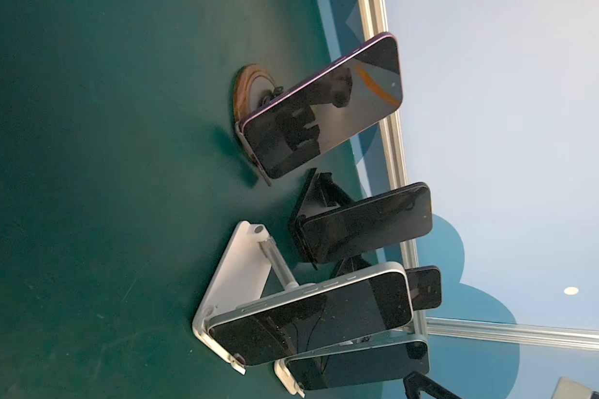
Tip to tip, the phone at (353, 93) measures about 0.144 meters.
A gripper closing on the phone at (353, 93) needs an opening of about 0.065 meters.
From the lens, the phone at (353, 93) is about 0.272 meters away.
